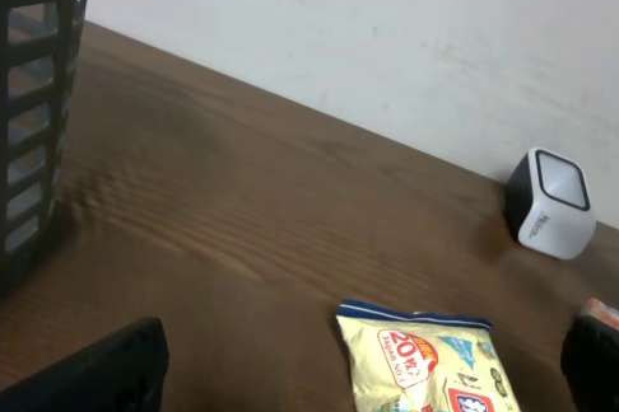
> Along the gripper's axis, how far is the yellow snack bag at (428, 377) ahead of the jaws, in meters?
~0.107 m
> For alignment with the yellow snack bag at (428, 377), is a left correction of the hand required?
no
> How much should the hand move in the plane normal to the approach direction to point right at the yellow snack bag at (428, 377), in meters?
0.043 m to the right and 0.139 m down
